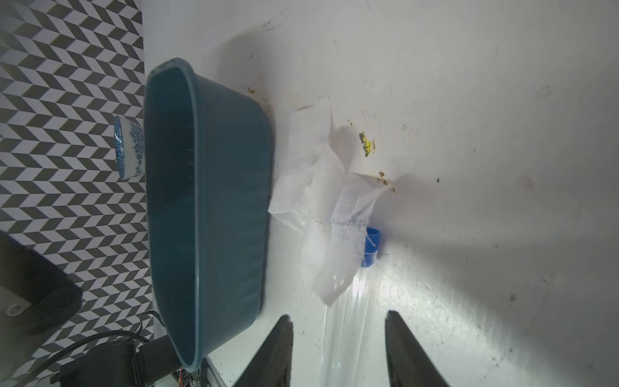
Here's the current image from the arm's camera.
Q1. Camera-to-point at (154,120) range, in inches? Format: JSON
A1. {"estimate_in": 9.0}

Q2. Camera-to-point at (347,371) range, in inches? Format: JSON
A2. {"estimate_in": 6.0}

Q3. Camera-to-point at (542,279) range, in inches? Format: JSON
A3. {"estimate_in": 3.4}

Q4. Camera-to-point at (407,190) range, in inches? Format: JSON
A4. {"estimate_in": 4.7}

